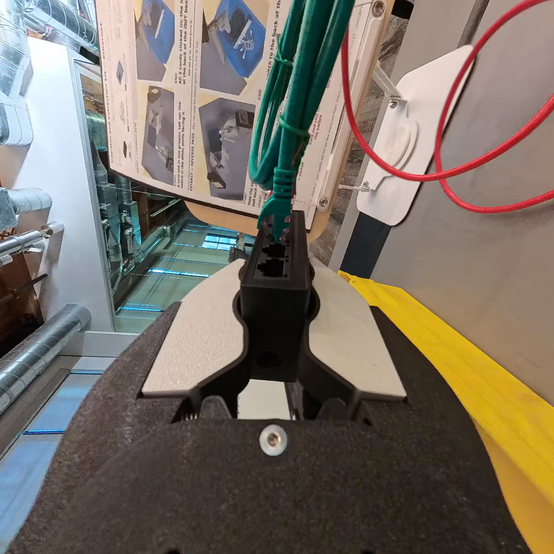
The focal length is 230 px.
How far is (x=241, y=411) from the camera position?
9.263 ft

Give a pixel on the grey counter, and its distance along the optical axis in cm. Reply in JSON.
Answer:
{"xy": [479, 239], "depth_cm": 24.8}

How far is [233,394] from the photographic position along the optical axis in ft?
0.243

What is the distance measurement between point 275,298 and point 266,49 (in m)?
0.340

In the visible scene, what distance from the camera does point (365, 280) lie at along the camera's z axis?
0.325 meters

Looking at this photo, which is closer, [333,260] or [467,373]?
[467,373]

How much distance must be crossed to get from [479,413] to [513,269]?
0.491 feet

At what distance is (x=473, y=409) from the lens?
146 millimetres

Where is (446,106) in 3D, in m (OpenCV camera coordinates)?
(0.207, -0.209, 0.284)

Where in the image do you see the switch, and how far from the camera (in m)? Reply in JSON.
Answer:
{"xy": [275, 302], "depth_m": 0.083}

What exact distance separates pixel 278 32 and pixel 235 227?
240mm

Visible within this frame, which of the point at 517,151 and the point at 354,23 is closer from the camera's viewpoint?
the point at 517,151

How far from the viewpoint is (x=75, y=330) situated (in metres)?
2.708

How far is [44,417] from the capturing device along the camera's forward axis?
242.0 centimetres

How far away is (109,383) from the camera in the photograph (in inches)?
2.50

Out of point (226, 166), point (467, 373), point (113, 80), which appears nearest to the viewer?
point (467, 373)

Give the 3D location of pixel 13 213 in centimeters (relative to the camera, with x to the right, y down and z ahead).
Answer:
(-217.6, -52.0, 191.8)

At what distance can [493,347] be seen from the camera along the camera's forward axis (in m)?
0.225

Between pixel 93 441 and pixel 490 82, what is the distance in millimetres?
425
